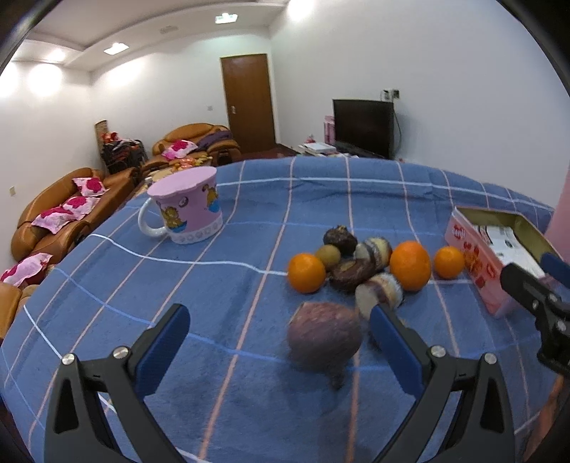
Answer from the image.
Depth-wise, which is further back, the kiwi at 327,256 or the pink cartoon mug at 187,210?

The pink cartoon mug

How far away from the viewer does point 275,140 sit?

414.3 centimeters

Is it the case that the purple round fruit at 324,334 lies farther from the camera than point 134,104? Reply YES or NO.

NO

